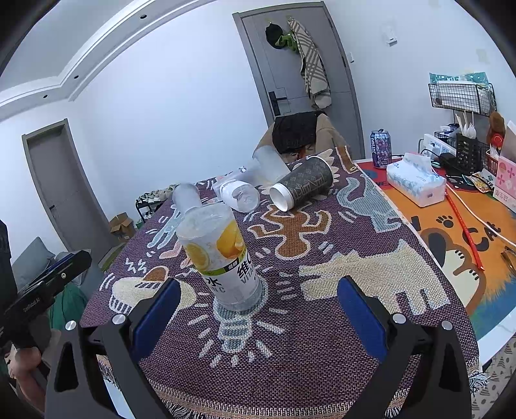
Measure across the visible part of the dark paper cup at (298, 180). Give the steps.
Actual span ~ 7.0 cm
Opposite edges: (291, 171), (311, 196)
Span in the image = sqrt((311 - 291)**2 + (196 - 171)**2) = 32 px
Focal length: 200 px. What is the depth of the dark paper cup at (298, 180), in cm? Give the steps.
Depth = focal length * actual span / span in the image = 200 * 7.0 / 32 = 43.8 cm
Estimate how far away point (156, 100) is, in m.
1.613
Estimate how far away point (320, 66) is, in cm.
124.5
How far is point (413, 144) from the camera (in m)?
0.858
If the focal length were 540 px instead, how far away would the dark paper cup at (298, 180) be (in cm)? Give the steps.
Depth = focal length * actual span / span in the image = 540 * 7.0 / 32 = 118.1 cm
